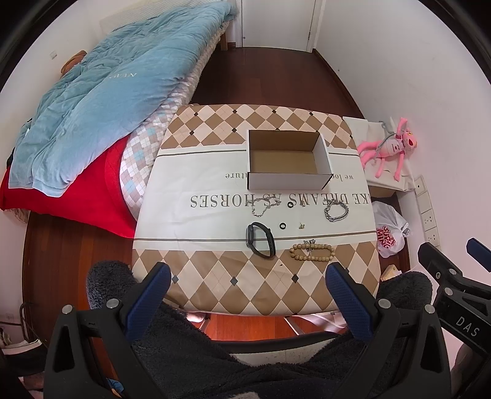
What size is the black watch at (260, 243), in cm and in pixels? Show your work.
Actual size ≈ 6.8 cm
Opposite edges: (260, 223), (260, 256)
Size in the image = 256 - 223 = 33 px
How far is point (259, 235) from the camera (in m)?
0.383
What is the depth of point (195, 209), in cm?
40.3
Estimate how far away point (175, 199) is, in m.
0.411
